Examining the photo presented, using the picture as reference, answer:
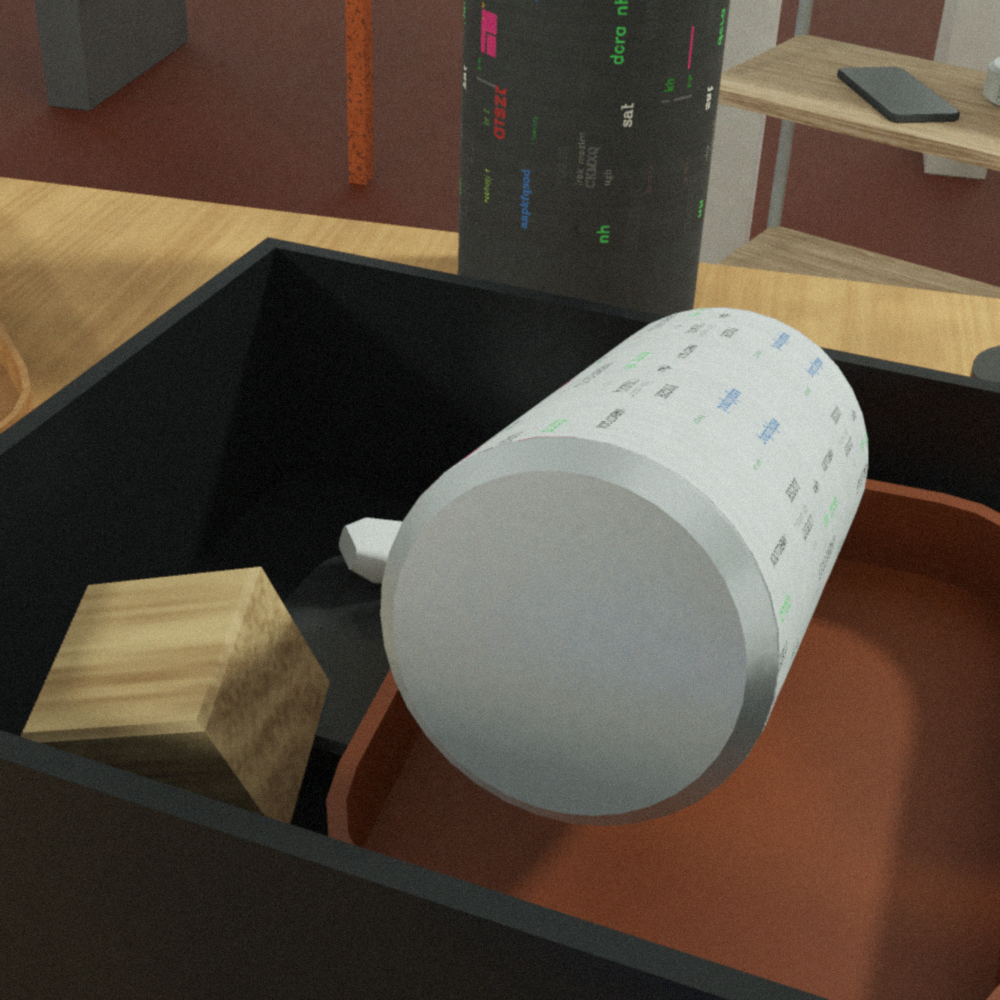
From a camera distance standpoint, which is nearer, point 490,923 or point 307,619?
point 490,923

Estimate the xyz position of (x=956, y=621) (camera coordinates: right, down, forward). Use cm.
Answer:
(10.4, 2.8, 33.7)

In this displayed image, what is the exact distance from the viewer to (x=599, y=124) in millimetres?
473

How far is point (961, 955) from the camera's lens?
0.892 ft

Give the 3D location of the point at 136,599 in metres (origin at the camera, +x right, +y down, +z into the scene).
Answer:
(-0.074, 0.020, 0.301)

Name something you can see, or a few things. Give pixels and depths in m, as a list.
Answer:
- can [629, 569]: 0.225 m

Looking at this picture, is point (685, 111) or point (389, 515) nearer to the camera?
point (389, 515)

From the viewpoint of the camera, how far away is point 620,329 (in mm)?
379

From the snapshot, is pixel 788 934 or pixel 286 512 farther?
pixel 286 512

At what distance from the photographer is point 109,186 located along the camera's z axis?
2.96 metres

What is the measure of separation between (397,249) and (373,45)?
11.217ft

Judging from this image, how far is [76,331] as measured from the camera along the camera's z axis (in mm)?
522

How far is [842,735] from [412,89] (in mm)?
3396

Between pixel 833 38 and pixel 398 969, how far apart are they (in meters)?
4.14

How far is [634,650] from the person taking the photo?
228 millimetres

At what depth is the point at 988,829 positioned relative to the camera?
293 mm

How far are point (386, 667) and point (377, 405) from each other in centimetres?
10.0

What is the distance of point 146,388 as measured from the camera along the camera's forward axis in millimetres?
359
